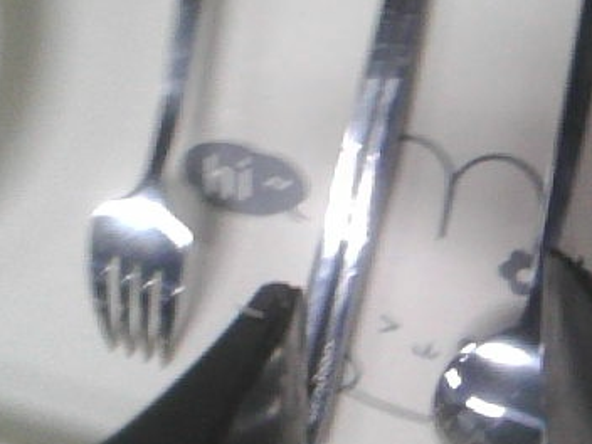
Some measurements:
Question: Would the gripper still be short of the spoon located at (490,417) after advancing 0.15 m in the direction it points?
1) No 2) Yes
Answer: 1

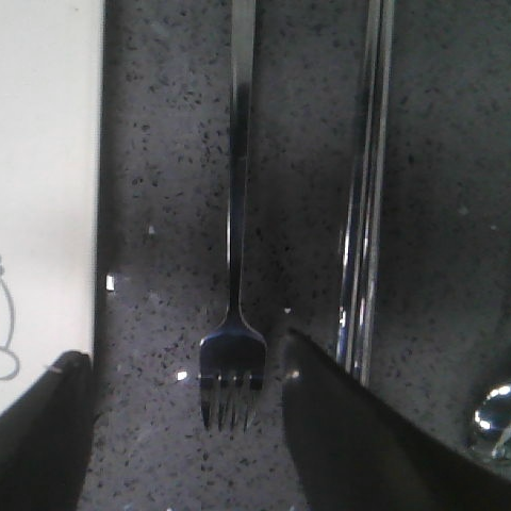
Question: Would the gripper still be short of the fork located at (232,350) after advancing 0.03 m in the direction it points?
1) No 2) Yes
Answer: 2

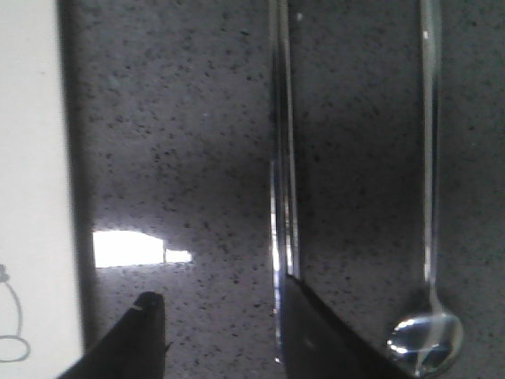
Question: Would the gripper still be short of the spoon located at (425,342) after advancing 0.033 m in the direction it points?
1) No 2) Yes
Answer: 2

